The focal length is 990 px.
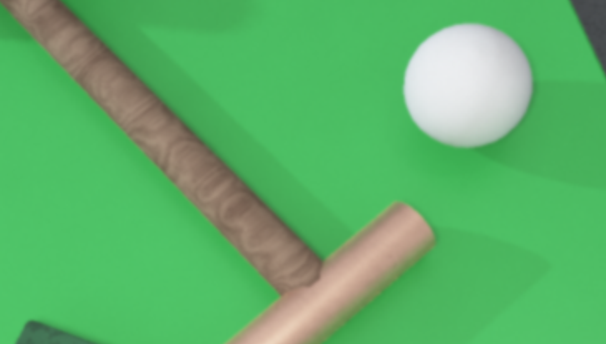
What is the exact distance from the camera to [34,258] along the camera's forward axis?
468mm

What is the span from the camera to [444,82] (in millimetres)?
449

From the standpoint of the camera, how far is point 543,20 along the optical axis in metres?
0.524

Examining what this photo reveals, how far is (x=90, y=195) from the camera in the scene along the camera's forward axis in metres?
0.484

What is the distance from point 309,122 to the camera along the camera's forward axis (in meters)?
0.500

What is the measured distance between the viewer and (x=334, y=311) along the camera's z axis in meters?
0.429

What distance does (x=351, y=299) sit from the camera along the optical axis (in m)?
0.432

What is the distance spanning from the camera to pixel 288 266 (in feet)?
1.432
